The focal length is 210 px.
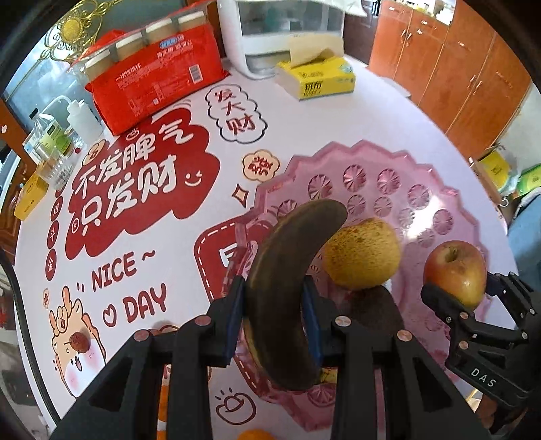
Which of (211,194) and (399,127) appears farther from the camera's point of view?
(399,127)

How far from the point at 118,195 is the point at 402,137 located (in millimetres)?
491

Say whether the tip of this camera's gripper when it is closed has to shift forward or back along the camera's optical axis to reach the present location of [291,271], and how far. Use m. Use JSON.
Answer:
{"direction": "back", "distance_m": 0.020}

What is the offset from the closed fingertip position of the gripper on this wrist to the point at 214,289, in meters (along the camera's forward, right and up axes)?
(0.078, -0.058, -0.029)

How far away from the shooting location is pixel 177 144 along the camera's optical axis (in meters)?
0.298

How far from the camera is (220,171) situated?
269 millimetres

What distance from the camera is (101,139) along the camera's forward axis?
341mm

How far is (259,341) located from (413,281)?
0.640ft

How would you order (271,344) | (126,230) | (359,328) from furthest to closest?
(126,230) > (271,344) > (359,328)

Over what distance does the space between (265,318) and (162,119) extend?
0.411 meters

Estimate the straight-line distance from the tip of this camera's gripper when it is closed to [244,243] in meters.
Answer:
0.040

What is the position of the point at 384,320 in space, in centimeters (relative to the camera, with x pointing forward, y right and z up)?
(13.8, 9.3, -7.3)

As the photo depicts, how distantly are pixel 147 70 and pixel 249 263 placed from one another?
403 mm

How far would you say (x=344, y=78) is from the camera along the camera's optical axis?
299mm

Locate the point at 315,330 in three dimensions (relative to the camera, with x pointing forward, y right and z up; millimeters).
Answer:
(76, 19, -41)

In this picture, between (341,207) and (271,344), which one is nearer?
(271,344)

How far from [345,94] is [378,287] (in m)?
0.376

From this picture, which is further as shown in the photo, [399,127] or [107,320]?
[399,127]

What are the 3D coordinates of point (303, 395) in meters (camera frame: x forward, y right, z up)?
(0.116, 0.025, -0.122)

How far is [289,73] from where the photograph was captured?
11.74 inches

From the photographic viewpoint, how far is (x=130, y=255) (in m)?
0.227

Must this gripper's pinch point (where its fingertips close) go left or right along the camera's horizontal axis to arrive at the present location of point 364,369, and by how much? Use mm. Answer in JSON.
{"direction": "right", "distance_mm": 31}

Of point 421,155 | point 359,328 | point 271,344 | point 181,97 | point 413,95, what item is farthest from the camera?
point 413,95

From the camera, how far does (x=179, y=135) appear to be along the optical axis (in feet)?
1.007

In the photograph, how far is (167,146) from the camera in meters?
0.298

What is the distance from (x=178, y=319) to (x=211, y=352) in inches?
6.33

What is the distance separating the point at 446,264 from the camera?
4.79 inches
